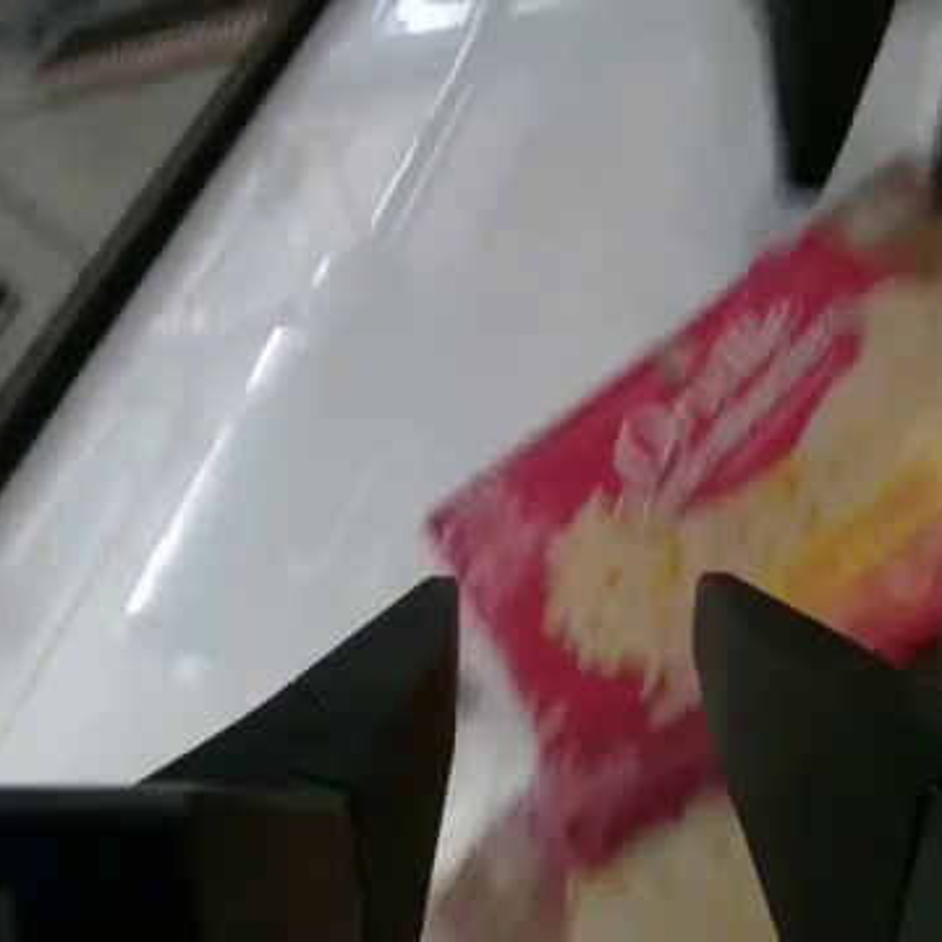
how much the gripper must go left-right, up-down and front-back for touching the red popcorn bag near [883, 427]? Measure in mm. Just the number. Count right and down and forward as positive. [70, -4, 76]
